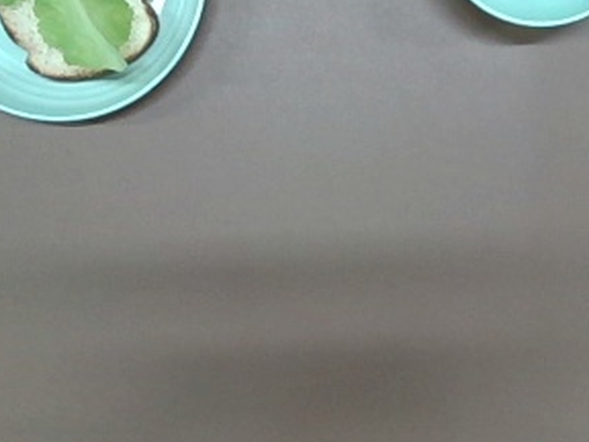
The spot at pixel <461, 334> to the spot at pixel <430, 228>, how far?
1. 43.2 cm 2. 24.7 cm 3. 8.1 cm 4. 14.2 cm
3
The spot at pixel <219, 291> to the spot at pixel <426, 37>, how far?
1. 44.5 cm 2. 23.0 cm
2
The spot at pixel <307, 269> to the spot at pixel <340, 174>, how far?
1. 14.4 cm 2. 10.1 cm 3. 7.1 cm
3
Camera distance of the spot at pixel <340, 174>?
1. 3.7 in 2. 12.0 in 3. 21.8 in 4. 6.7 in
3
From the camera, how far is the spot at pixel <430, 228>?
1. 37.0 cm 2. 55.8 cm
2
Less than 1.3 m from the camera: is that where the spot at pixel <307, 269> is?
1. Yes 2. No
1
